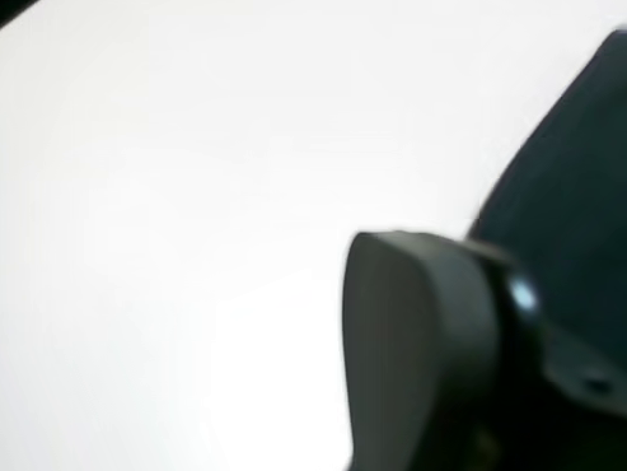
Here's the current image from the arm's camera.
Tell me if the spot at pixel (24, 463) is nearer to the camera than 0.5 m. Reply YES or NO.
YES.
Identify whichever of the spot at pixel (453, 40) and the spot at pixel (275, 446) lies farther from the camera. Use a full sentence.
In terms of distance to the camera, between the spot at pixel (453, 40) and the spot at pixel (275, 446) the larger belongs to the spot at pixel (453, 40).
So how far away from us is the spot at pixel (438, 185) in this picture in m? Use a full sentence.
The estimated depth of the spot at pixel (438, 185) from the camera is 0.309 m.
Which is closest to the camera between the spot at pixel (181, 49) and the spot at pixel (402, 465)? Use a full sentence.
Of the spot at pixel (181, 49) and the spot at pixel (402, 465), the camera is closer to the spot at pixel (402, 465).
